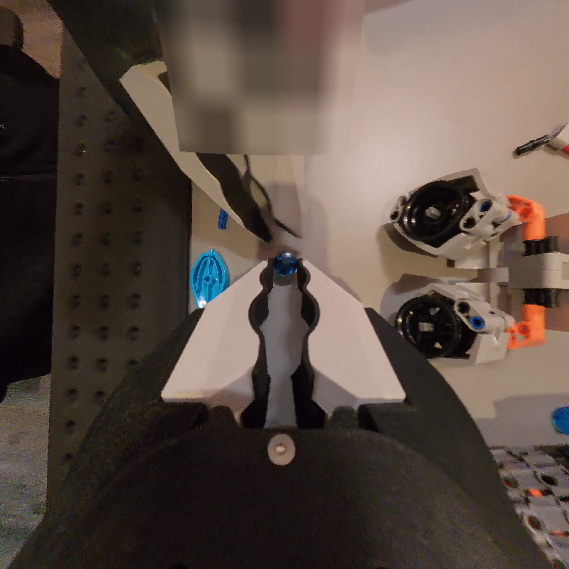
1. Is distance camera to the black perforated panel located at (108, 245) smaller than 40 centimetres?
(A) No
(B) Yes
B
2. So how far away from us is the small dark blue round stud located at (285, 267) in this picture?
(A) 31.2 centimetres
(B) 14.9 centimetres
B
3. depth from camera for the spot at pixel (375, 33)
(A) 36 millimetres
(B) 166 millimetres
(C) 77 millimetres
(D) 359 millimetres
B
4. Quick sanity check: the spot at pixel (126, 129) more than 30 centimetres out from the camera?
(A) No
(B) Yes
A
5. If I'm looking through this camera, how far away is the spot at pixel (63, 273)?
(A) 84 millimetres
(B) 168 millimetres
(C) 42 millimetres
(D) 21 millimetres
B
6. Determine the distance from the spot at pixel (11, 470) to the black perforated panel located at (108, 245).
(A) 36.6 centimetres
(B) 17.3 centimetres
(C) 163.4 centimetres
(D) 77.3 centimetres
C
